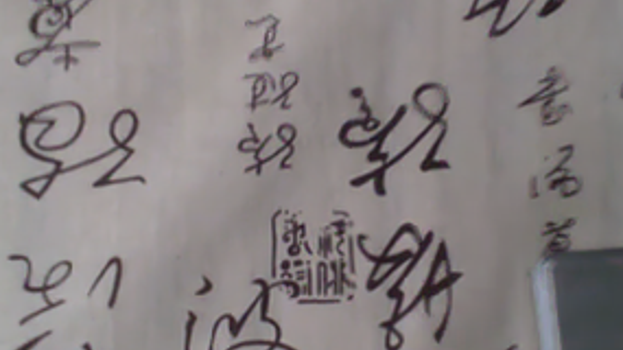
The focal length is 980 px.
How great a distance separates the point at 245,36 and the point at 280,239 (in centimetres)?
7.2

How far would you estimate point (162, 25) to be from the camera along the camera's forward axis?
347mm

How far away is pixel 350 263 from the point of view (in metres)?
0.33

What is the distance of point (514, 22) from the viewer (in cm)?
34.8

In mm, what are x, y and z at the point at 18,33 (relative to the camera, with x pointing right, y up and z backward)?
(-99, 48, -347)

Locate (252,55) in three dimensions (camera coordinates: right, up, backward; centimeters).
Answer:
(-2.0, 4.1, -34.4)

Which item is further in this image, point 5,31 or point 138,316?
point 5,31

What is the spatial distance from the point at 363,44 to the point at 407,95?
0.077 ft

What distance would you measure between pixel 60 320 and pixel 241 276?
6.0 centimetres

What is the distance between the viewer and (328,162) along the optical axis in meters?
0.34

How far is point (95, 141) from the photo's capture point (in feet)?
1.11

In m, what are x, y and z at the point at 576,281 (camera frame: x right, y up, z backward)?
(0.087, -0.035, -0.317)

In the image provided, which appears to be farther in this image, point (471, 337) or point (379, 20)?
point (379, 20)

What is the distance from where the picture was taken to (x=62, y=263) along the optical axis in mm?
328

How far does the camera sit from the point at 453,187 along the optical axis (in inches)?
13.20

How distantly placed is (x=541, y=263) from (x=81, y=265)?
5.95 inches

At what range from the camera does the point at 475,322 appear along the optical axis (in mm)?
325

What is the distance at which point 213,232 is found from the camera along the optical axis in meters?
0.33

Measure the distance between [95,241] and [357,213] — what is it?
3.43 inches

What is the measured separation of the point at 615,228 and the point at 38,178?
195 mm
